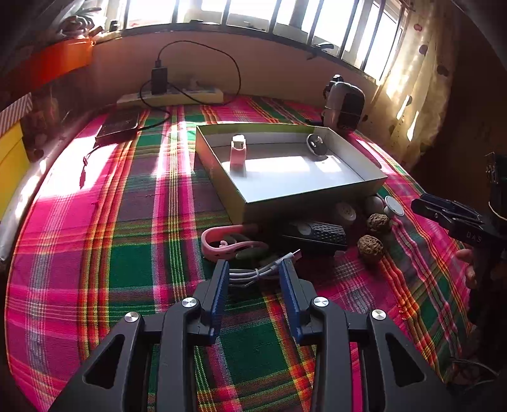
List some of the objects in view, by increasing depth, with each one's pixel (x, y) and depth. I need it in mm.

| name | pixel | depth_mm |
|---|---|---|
| round metallic object | [132, 317] | 62 |
| round metallic object | [378, 314] | 63 |
| round metallic object | [189, 302] | 76 |
| round metallic object | [319, 301] | 76 |
| white usb cable | [239, 278] | 130 |
| pink strap | [228, 252] | 138 |
| brown walnut | [370, 248] | 157 |
| brown walnut | [377, 223] | 181 |
| white round lid | [346, 211] | 187 |
| round metallic object | [393, 208] | 195 |
| white round lid | [393, 204] | 201 |
| pink lighter | [238, 148] | 233 |
| open cardboard box | [280, 176] | 234 |
| black computer mouse | [315, 143] | 290 |
| black power adapter | [158, 82] | 330 |
| white power strip | [212, 95] | 385 |

